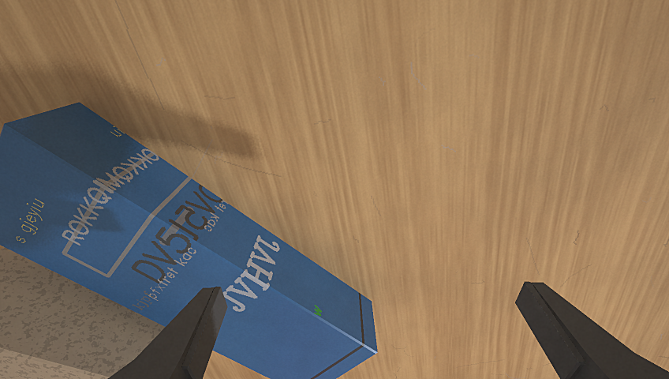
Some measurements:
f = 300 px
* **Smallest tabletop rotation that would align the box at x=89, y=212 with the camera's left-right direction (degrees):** 42
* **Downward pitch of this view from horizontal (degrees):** 62
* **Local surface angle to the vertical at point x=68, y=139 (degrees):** 0
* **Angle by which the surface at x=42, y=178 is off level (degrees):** 0
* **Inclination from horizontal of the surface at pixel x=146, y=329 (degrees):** 90
